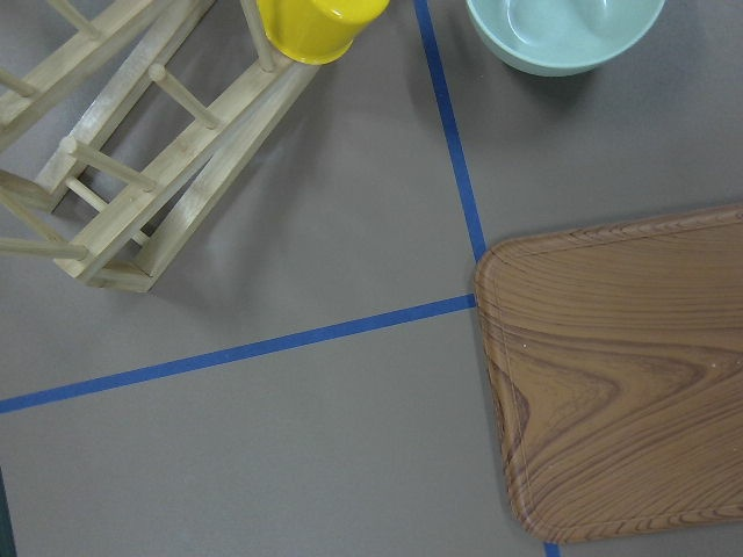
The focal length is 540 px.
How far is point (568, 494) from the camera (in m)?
0.378
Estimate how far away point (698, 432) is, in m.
0.375
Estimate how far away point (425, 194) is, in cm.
40.7
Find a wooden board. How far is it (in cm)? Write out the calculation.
Pixel: (612, 324)
Endpoints: (606, 226), (647, 530)
Apparent span = sqrt((647 - 606)^2 + (530 - 226)^2) = 307 px
Physical span: about 21.4 cm
Depth = focal length * physical span / apparent span = 540 * 21.4 / 307 = 37.6 cm
